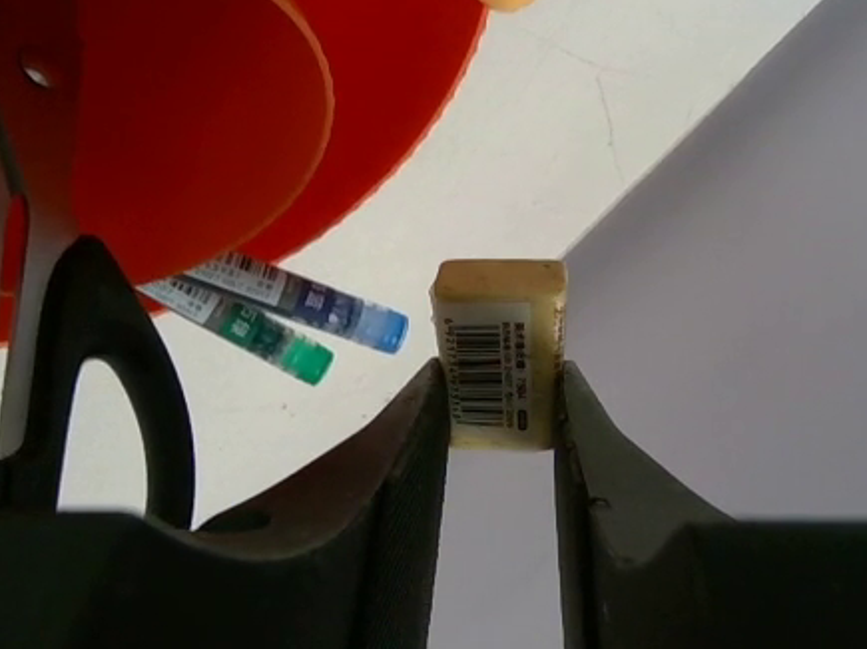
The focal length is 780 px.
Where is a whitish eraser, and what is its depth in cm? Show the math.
Pixel: (497, 309)
Opposite edges: (499, 261), (499, 448)
Apparent span = 448 - 261 = 187 px
True span: about 3.4 cm
Depth = focal length * true span / apparent span = 780 * 3.4 / 187 = 14.2 cm
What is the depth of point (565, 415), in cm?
11.4
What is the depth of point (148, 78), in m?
0.14
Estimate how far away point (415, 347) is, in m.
0.47
